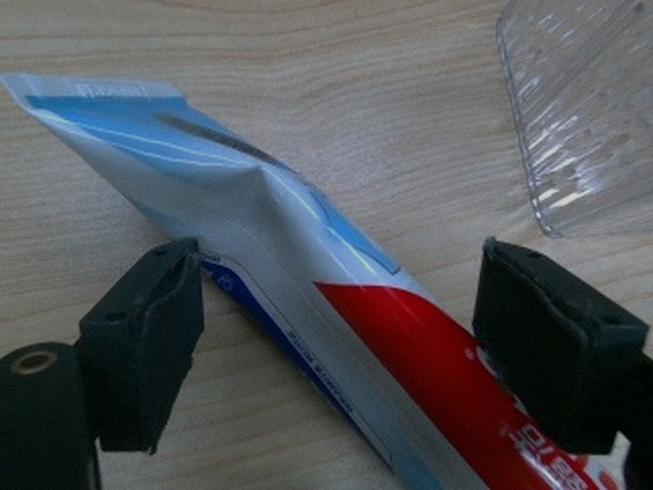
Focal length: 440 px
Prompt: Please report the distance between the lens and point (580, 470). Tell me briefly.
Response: The estimated depth of point (580, 470) from the camera is 72mm.

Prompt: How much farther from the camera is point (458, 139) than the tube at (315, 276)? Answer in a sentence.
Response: Point (458, 139) sits deeper in the scene than the tube at (315, 276), by 54mm.

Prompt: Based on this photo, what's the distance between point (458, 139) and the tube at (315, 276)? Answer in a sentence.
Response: The 3D distance between point (458, 139) and the tube at (315, 276) comes to 80mm.

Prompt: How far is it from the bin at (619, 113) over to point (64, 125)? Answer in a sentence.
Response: As the crow flies, the bin at (619, 113) to point (64, 125) is 121mm.

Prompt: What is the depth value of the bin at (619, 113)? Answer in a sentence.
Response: As far as I can tell, the bin at (619, 113) is 109mm from the camera.

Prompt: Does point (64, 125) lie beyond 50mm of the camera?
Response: yes

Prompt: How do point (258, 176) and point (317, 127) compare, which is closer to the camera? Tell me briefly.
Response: Depth-wise, of point (258, 176) and point (317, 127), the nearer is point (258, 176).

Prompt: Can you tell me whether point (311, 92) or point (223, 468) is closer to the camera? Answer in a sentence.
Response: Checking point (311, 92) against point (223, 468), the one with less depth is point (223, 468).

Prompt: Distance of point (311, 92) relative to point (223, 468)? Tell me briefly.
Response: Between point (223, 468) and point (311, 92), the distance is 111mm.

